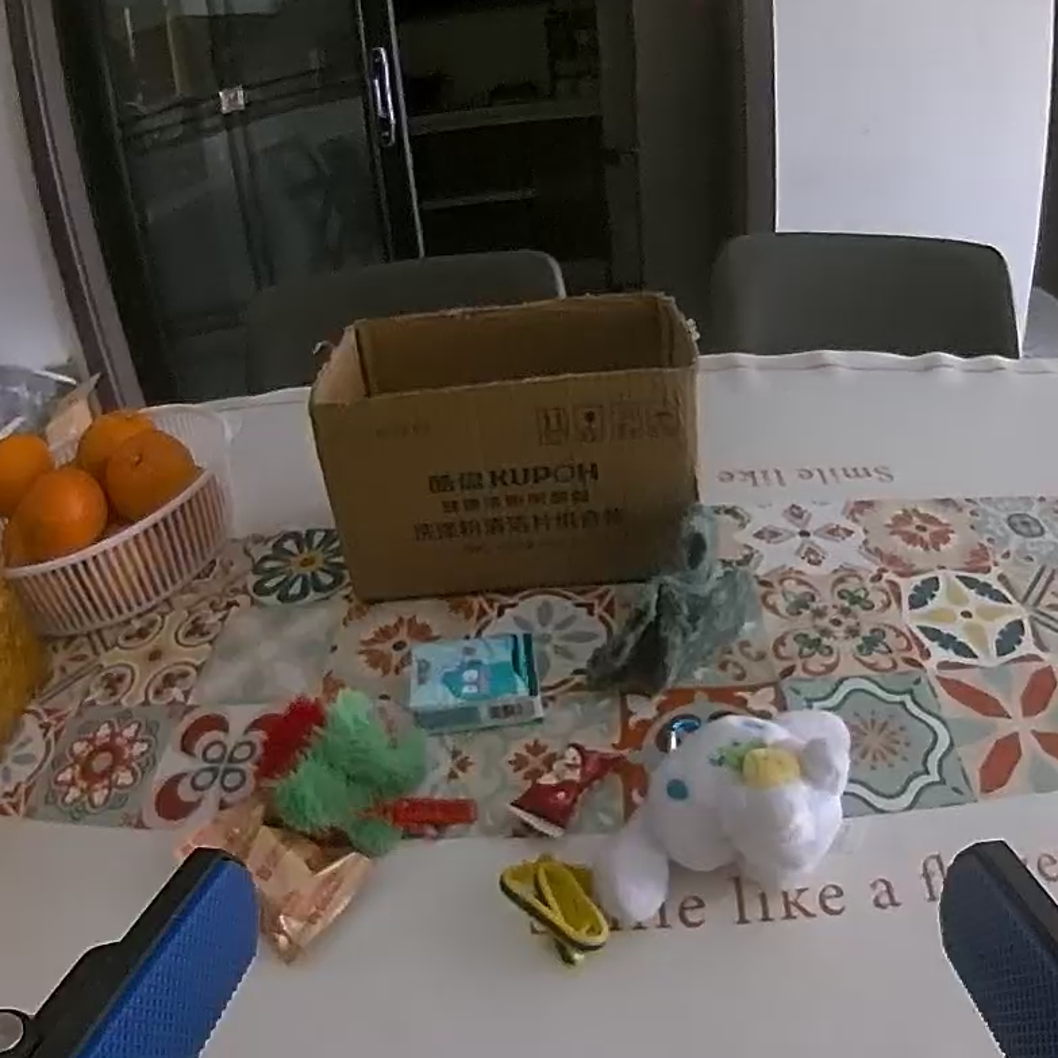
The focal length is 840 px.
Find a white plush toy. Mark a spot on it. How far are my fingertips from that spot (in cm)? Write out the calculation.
Where the fingertips would meet: pixel (603, 841), depth ≈ 12.9 cm
White plush toy: pixel (745, 793), depth ≈ 34.8 cm
Ahead = object depth - fingertip depth = 34.8 - 12.9 = 21.9 cm
Right of the fingertips ≈ 6.3 cm
Down from the fingertips ≈ 4.2 cm
Straight-line distance = √(ahead² + right² + down²) = √(21.9² + 6.3² + 4.2²) = 23.2 cm
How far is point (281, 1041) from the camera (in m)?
0.319
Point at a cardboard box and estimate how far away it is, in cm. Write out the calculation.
Position in the image: (519, 446)
Opposite edges: (320, 461), (694, 432)
Apparent span = √((694 - 320)² + (461 - 432)²) = 375 px
Real span ≈ 22.6 cm
Distance = focal length × real span / apparent span = 840 × 22.6 / 375 = 50.6 cm
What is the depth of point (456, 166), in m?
3.105
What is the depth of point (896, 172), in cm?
144.1
